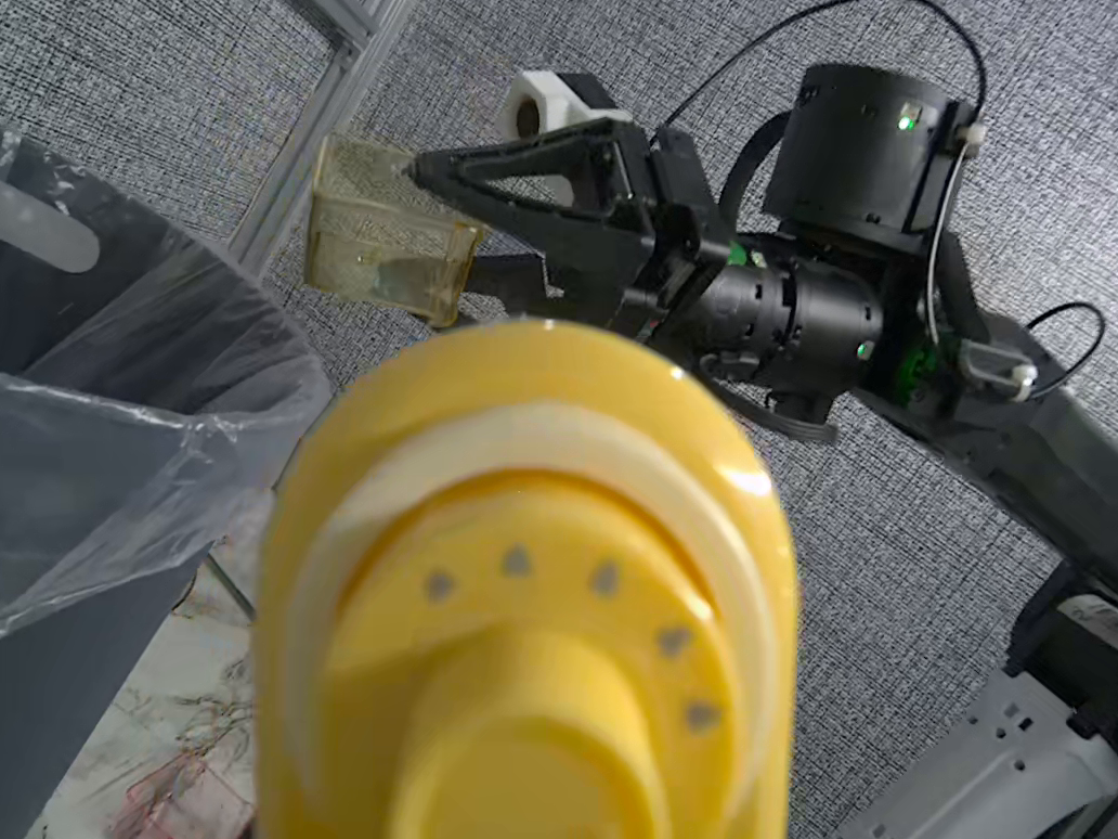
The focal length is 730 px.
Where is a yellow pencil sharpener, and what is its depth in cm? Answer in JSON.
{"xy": [523, 635], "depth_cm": 5.7}
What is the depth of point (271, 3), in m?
0.696
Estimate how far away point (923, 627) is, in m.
0.695
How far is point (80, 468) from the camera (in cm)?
16.6
